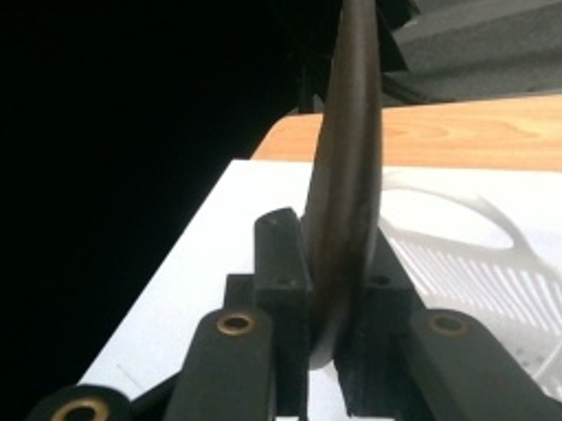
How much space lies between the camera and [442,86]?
1.47 meters

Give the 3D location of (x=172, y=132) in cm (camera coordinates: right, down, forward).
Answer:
(-29.6, -21.0, 129.1)

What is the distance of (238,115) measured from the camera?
1427 millimetres

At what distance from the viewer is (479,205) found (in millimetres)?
204

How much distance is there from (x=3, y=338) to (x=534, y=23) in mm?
1618

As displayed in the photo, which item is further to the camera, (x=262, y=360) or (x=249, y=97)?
(x=249, y=97)

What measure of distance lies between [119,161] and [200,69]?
13.90 inches

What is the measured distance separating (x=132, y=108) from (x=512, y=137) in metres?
1.01

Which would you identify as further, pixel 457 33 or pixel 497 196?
pixel 457 33

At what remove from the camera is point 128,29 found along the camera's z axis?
1.20 m

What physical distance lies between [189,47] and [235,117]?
0.773ft

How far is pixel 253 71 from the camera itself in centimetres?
145.0

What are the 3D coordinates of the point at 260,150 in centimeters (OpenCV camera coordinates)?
(-3.0, -8.4, 67.4)

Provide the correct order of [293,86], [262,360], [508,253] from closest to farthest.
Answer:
1. [262,360]
2. [508,253]
3. [293,86]

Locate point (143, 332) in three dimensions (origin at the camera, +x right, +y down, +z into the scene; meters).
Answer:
(-0.159, 0.141, 0.541)

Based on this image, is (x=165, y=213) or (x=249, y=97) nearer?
(x=165, y=213)

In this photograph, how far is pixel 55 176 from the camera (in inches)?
43.58

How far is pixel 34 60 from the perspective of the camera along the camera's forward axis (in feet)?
3.50

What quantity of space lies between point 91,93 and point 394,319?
120.8 cm

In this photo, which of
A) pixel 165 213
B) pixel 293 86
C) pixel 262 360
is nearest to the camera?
pixel 262 360

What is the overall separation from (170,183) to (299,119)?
2.349 ft

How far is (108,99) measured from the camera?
117.3 cm

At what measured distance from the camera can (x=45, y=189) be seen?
1.09 meters
